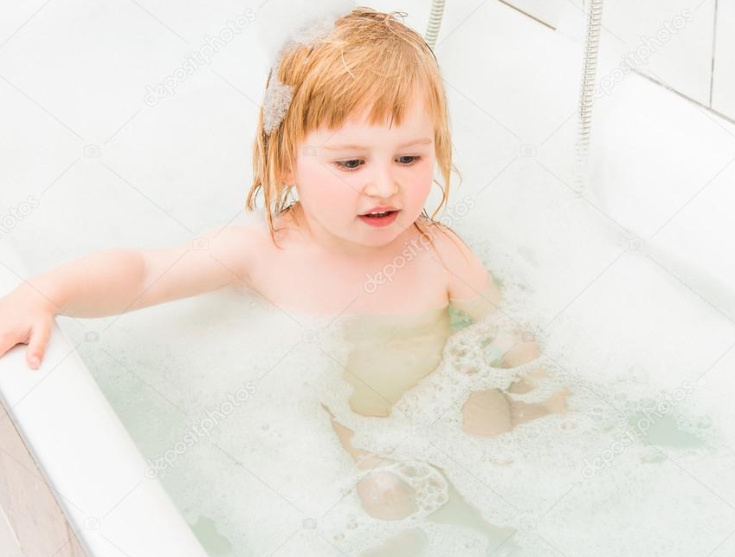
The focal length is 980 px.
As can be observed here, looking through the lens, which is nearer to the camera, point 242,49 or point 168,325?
point 168,325

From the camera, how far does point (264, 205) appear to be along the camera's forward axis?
1228mm

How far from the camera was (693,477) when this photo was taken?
0.99 metres

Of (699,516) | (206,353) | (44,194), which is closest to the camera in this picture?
(699,516)

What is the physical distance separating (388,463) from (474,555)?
15 cm

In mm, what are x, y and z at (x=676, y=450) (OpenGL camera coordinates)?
(325, -181, -1022)

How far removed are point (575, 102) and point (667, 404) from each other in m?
0.39

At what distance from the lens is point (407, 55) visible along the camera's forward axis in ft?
3.33

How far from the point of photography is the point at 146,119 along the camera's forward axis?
4.77 ft

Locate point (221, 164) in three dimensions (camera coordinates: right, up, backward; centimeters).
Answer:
(-21, 17, -144)

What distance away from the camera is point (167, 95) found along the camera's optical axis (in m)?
1.47

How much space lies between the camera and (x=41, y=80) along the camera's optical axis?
4.68 feet

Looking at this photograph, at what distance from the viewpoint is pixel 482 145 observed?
1.35 m

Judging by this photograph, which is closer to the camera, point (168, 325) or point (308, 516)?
point (308, 516)

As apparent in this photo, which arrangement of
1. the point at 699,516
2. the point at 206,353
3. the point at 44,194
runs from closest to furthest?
the point at 699,516
the point at 206,353
the point at 44,194

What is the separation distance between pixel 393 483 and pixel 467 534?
10 cm

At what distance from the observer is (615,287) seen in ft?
3.86

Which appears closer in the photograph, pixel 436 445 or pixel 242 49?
pixel 436 445

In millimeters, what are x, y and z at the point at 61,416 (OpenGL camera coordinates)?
(-229, -103, -733)

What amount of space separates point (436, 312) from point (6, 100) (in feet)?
2.28

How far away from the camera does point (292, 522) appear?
0.95 m

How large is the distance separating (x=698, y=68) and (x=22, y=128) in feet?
2.97

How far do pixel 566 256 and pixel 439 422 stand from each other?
0.29m
